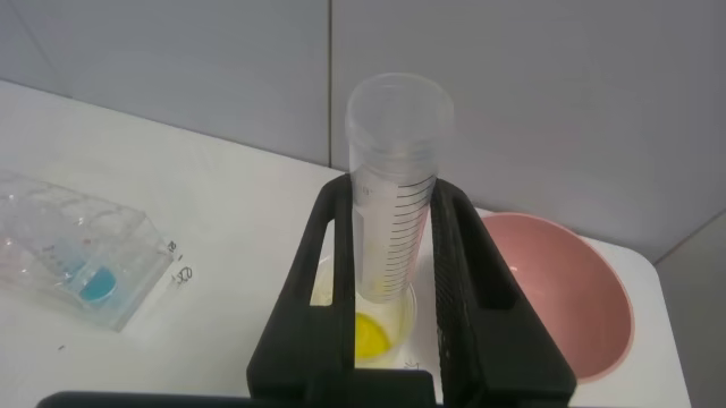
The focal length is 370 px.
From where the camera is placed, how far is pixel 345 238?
0.103 meters

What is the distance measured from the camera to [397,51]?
33.2 centimetres

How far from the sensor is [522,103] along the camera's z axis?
0.333m

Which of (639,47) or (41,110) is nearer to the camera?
(639,47)

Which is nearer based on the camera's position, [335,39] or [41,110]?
[335,39]

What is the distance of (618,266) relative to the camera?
0.402 meters

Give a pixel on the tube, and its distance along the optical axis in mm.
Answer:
(396, 170), 110 mm

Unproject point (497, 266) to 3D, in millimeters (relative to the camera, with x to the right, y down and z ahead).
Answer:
(33, 14, 89)

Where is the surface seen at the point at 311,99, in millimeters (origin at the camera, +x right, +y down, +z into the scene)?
(-53, -119, 402)

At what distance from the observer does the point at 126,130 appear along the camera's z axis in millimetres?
495

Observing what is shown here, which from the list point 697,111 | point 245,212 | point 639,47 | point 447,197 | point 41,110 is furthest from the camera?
point 41,110

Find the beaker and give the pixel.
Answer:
[373, 336]

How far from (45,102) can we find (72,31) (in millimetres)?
152

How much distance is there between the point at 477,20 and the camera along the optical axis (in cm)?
29.2

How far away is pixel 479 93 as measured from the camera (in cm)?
33.8

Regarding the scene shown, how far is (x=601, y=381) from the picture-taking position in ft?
1.050

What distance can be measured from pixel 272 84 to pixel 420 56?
166 millimetres

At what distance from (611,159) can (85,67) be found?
2.046 ft

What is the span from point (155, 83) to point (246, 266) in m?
0.270
